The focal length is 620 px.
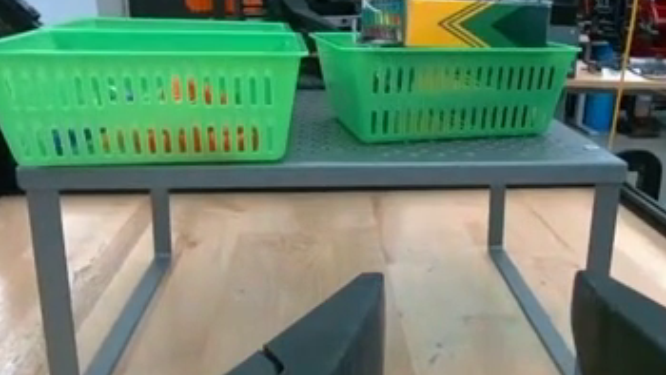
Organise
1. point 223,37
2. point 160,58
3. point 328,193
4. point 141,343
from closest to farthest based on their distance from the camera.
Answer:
1. point 160,58
2. point 223,37
3. point 141,343
4. point 328,193

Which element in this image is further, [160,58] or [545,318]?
[545,318]

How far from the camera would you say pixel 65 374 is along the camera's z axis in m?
0.362

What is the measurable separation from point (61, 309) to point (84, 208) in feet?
1.246

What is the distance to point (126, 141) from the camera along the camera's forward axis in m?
0.318

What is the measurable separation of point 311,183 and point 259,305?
7.96 inches

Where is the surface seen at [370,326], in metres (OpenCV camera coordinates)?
(0.005, 0.019, 0.084)

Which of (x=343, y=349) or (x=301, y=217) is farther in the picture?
(x=301, y=217)

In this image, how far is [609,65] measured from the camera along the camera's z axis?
2422 millimetres

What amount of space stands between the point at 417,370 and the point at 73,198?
496 millimetres

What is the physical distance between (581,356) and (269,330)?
382 mm

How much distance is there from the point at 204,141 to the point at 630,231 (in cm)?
49.2

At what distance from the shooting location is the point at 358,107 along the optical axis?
1.188 ft

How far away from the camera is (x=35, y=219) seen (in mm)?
333

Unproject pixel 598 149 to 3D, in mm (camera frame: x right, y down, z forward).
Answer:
(163, -23, 355)

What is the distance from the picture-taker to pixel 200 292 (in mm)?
520

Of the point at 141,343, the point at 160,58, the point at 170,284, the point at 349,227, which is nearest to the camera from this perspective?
the point at 160,58

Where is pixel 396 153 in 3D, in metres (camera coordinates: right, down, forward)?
(0.038, -0.020, 0.352)

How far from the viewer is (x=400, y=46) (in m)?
0.352

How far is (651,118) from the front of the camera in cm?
421.1

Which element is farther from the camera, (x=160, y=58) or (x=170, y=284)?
(x=170, y=284)

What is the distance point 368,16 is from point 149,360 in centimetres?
26.9

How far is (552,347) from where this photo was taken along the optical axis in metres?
0.416
